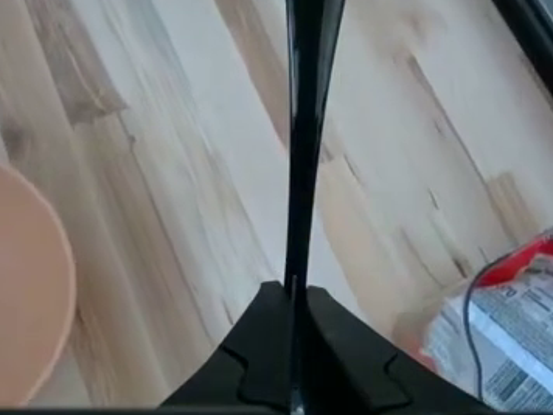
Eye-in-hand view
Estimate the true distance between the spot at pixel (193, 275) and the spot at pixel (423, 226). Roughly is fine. 16 centimeters
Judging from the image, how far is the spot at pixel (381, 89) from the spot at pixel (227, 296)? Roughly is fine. 20 centimeters
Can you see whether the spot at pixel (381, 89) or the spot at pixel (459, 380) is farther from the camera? the spot at pixel (381, 89)
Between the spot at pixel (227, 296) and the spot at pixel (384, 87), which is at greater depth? the spot at pixel (384, 87)
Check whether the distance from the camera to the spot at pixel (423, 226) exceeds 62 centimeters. nope
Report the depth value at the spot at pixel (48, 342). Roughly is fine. 23 centimeters
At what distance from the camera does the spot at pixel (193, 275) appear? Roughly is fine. 32 centimeters
